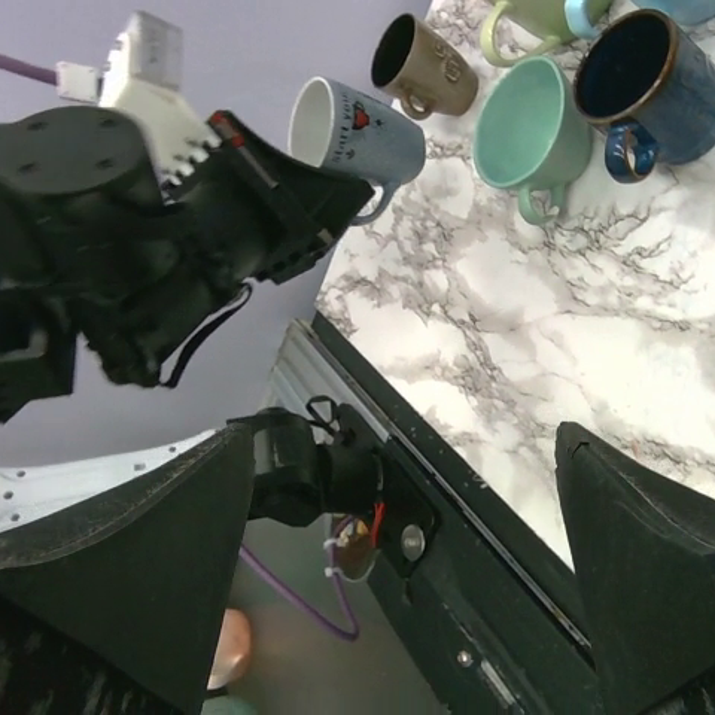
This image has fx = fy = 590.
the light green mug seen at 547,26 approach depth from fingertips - 38.9cm.
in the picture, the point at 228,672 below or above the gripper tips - Below.
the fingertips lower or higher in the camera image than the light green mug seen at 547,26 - Lower.
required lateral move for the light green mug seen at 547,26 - Right.
